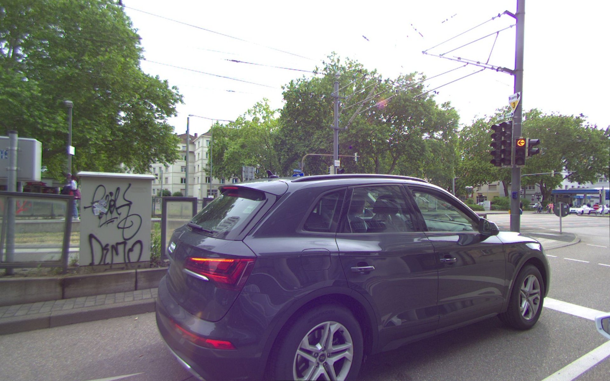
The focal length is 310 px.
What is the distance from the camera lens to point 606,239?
11056 mm

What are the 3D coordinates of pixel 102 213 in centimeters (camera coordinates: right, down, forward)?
(-264, 26, 404)

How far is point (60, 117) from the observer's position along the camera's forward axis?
23.6 meters

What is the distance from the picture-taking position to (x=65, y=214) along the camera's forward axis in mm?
3848

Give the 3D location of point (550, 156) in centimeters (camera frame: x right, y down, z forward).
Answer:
(4678, -665, 6008)

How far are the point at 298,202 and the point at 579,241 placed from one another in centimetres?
1242

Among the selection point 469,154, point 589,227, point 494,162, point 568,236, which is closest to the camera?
point 494,162

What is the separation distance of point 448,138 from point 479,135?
39112mm

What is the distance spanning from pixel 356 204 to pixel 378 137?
3424 centimetres

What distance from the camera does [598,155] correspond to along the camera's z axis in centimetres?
5771

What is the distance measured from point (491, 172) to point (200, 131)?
73.4 meters

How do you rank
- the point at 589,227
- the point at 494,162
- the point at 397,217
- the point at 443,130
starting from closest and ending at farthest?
the point at 397,217
the point at 494,162
the point at 589,227
the point at 443,130

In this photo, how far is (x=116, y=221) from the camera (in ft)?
13.4

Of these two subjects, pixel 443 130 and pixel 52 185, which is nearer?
pixel 443 130

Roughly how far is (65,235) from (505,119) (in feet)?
36.9

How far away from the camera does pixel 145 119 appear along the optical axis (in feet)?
100

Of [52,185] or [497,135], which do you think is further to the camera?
[52,185]

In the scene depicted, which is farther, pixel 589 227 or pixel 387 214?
pixel 589 227

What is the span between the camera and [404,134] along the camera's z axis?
36.8m

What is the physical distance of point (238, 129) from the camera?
63.3 metres

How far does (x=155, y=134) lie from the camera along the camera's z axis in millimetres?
31450

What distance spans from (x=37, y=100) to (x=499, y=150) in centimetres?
2847

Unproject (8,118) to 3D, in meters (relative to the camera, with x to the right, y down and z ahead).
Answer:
(-22.48, -5.38, 23.51)
